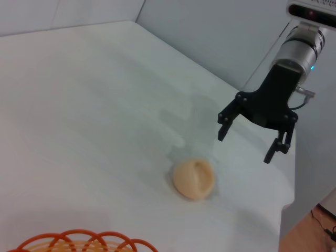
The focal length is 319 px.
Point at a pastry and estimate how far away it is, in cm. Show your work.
Pixel: (194, 179)
Edges: (172, 179), (215, 179)
Size in the image = 215 − 172 = 43 px
Real size ≈ 6.3 cm
Distance from the camera = focal length × real size ÷ size in the image = 319 × 6.3 ÷ 43 = 46.7 cm
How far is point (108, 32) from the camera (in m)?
0.803
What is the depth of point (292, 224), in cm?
103.7
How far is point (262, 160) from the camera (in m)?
0.660
